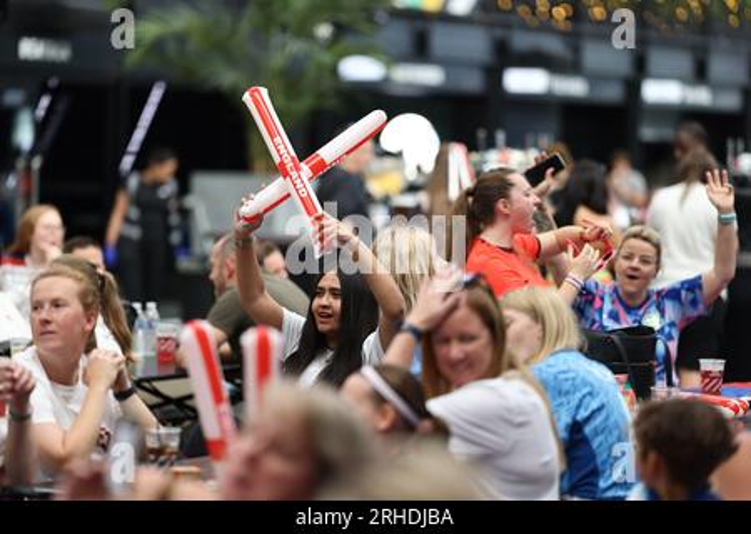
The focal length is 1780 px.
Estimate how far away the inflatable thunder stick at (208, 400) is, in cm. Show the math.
Opposite edges: (192, 320), (223, 459)
Real size ≈ 31.2 cm
Apparent size = √((223 - 192)² + (459 - 320)²) = 142 px
Depth = focal length · real size / apparent size = 1780 · 31.2 / 142 = 391.1 cm
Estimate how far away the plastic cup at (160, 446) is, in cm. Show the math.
Opposite edges: (163, 426), (163, 465)
Real size ≈ 10.7 cm
Apparent size = 465 - 426 = 39 px
Depth = focal length · real size / apparent size = 1780 · 10.7 / 39 = 488.4 cm
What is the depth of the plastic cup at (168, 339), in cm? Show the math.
Opposite edges: (171, 320), (164, 364)
Real size ≈ 21.7 cm
Apparent size = √((171 - 164)² + (364 - 320)²) = 45 px
Depth = focal length · real size / apparent size = 1780 · 21.7 / 45 = 858.4 cm
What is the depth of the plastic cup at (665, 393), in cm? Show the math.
Opposite edges: (651, 391), (679, 392)
Real size ≈ 10.0 cm
Apparent size = √((679 - 651)² + (392 - 391)²) = 28 px
Depth = focal length · real size / apparent size = 1780 · 10.0 / 28 = 635.7 cm
